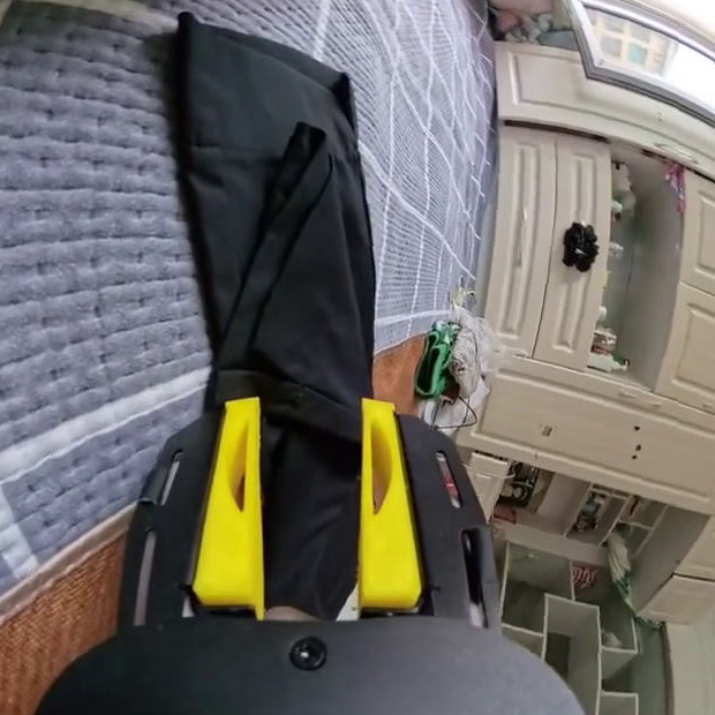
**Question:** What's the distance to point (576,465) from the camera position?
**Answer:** 1569 mm

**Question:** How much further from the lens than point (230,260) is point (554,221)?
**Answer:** 1252 mm

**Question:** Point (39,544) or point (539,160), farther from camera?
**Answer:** Point (539,160)

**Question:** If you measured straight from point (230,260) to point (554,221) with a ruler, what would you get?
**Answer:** 1766 mm

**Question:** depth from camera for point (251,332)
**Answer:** 199 mm

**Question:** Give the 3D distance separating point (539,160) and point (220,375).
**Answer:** 1886 mm

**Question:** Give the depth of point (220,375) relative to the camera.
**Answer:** 191 mm

